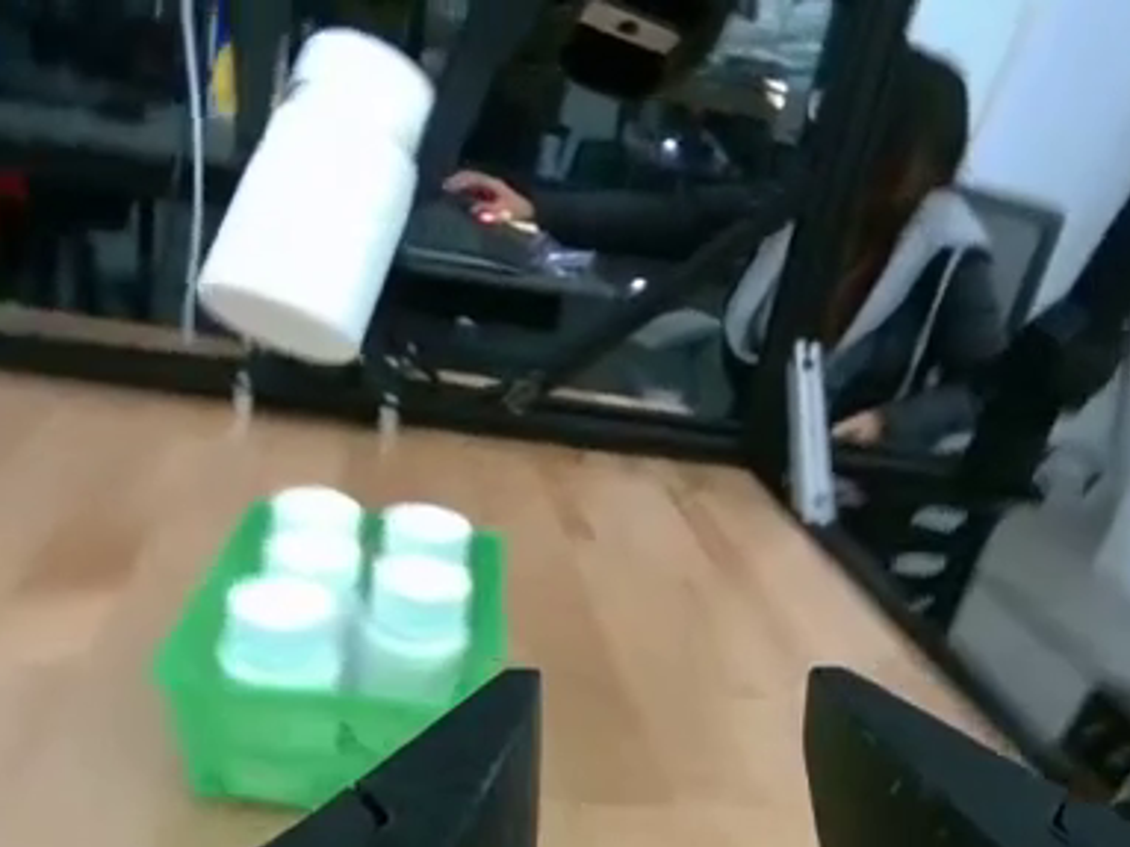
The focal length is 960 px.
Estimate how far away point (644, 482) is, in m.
0.731
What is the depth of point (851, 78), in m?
0.680
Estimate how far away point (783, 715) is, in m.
0.452
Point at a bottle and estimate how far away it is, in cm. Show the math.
Pixel: (314, 199)
Opposite edges: (249, 166), (404, 222)
Apparent span = √((404 - 249)² + (222 - 166)²) = 165 px
True span ≈ 3.9 cm
Depth = focal length · true span / apparent span = 960 · 3.9 / 165 = 22.7 cm
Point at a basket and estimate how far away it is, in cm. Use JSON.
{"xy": [293, 733], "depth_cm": 31.4}
